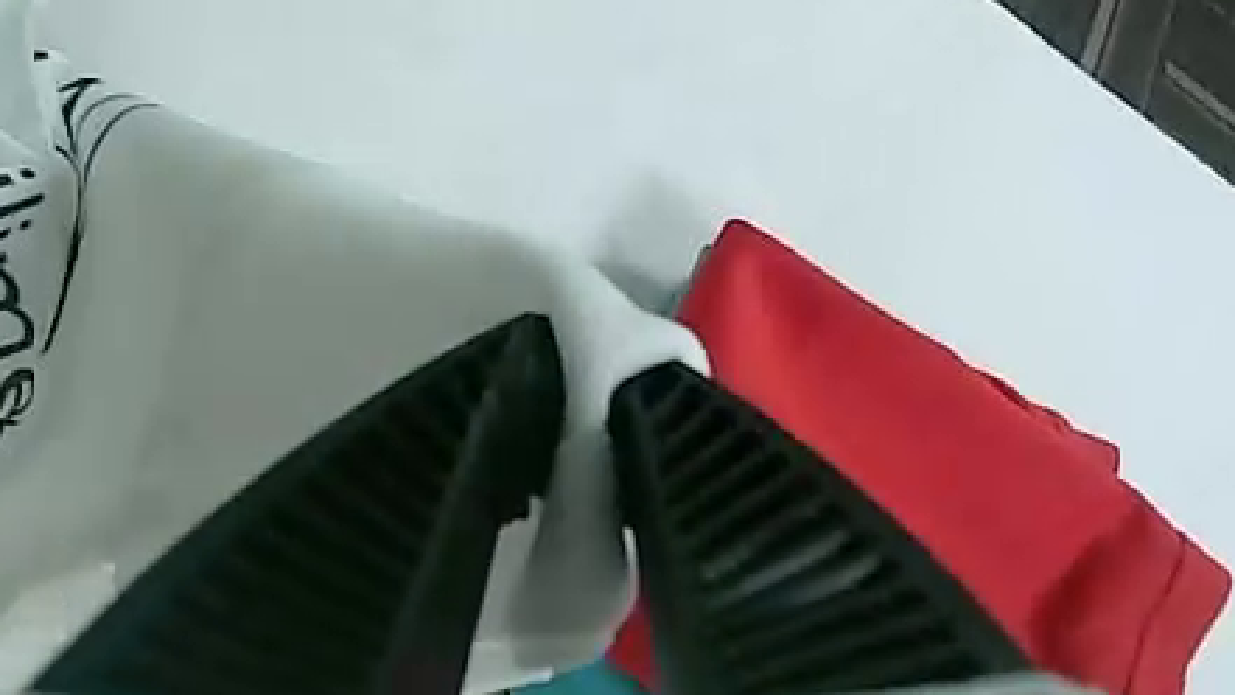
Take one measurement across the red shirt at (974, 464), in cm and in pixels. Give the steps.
Real span: about 17.7 cm
Endpoints: (716, 235), (1191, 658)
Span in pixels = sqrt((1191 - 716)^2 + (658 - 235)^2) = 636 px
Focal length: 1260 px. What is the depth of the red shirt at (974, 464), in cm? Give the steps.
Depth = focal length * real span / span in pixels = 1260 * 17.7 / 636 = 35.1 cm
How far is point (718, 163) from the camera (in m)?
0.420
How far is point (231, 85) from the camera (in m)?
0.360
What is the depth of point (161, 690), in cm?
8.3
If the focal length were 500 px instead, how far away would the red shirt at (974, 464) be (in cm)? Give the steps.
Depth = focal length * real span / span in pixels = 500 * 17.7 / 636 = 13.9 cm
